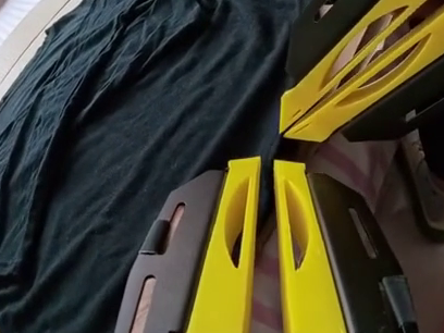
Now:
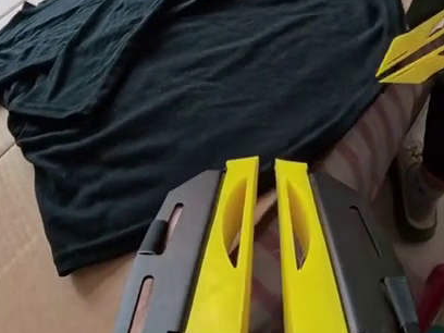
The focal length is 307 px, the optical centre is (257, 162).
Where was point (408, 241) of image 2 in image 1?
[430, 240]
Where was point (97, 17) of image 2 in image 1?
[22, 139]
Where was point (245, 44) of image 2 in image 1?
[139, 155]
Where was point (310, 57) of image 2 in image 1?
[205, 159]
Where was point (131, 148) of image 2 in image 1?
[55, 307]
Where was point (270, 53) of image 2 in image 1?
[163, 164]
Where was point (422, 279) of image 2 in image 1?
out of view
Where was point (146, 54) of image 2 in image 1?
[57, 187]
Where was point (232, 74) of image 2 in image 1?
[127, 204]
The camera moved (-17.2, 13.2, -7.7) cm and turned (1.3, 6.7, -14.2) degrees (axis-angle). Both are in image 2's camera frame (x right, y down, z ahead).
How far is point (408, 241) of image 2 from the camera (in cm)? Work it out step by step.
Match in image 1: (430, 240)
Lens distortion: too large to triangulate
Estimated depth ≈ 109.7 cm
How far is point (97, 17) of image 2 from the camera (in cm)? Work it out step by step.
Match in image 1: (22, 139)
Lens distortion: too large to triangulate
Estimated depth ≈ 51.9 cm
